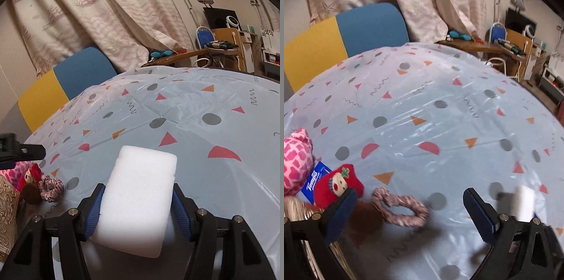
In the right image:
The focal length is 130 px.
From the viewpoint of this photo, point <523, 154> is 22.3 centimetres away.
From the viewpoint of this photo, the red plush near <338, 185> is 15.1 centimetres away.
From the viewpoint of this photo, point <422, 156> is 22.4 centimetres away.
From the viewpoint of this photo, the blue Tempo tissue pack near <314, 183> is 15.6 centimetres away.
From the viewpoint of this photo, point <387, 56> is 38.0 centimetres away.
